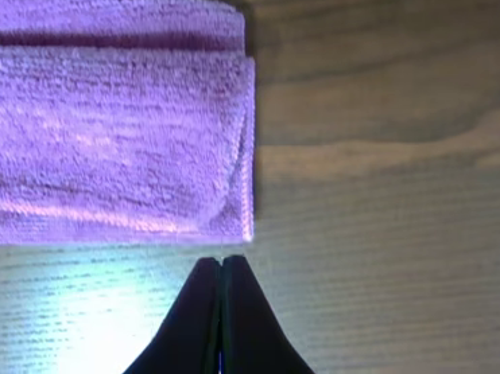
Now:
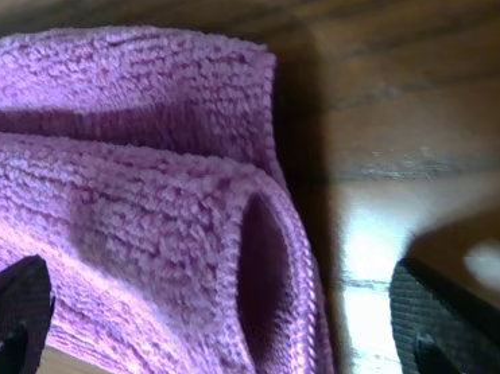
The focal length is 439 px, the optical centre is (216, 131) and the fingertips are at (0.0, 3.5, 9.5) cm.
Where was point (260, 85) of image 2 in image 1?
[240, 24]
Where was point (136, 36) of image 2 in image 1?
out of view
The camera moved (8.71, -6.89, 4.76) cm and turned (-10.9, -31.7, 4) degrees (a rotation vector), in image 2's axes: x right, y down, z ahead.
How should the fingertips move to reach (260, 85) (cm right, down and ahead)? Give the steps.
In image 1: (240, 24)
Lens distortion: small
Corrected for the turn = (240, 24) rotated by (10.9, 31.7, -4) degrees = (522, -120)
Parallax in x = 522 - 260 = 262 px
Pixels from centre = 522 - 216 = 306 px
Depth = (focal length * move right - pixels from centre * move ahead) / parallax = (439 * 8.71 - 306 * 4.76) / 262 = (3823.69 - 1456.56) / 262 = 2367.13 / 262 = 9.0 cm
Right of the camera = (x - centre x) * depth / focal length = (260 - 216) * 9.0 / 439 = 0.9 cm
Down from the camera = (y - centre y) * depth / focal length = (85 - 131) * 9.0 / 439 = -0.9 cm
From the fingertips = (right, down, depth) - fingertips = (0.9, -0.9, 9.0) - (0.0, 3.5, 9.5) = (0.9, -4.4, -0.5) cm
Between the fingers? no
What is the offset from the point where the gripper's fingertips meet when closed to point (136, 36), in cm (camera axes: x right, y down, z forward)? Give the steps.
In image 1: out of view, so can't triangulate
Estimated depth: about 10.6 cm
Right of the camera = (x - centre x) * depth / focal length = (136 - 216) * 10.6 / 439 = -1.9 cm
Down from the camera = (y - centre y) * depth / focal length = (36 - 131) * 10.6 / 439 = -2.3 cm
From the fingertips = (right, down, depth) - fingertips = (-1.9, -2.3, 10.6) - (0.0, 3.5, 9.5) = (-1.9, -5.8, 1.1) cm
Between the fingers? no
